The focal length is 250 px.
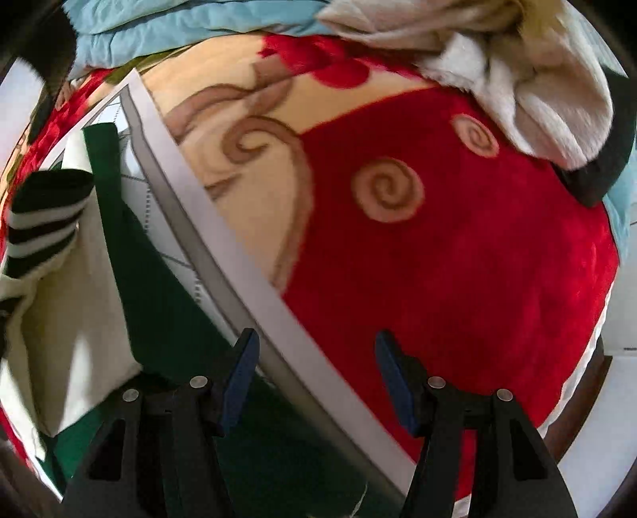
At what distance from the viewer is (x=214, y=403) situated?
6.2 centimetres

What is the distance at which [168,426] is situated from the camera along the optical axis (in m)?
0.055

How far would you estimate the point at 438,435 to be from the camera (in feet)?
0.155

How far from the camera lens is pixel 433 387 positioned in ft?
0.229

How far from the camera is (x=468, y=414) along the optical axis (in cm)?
5.7

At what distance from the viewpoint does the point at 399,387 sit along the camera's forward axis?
0.079 meters

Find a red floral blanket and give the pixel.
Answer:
[458,259]

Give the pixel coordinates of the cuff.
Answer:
[44, 214]

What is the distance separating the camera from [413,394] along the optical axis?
0.227 feet
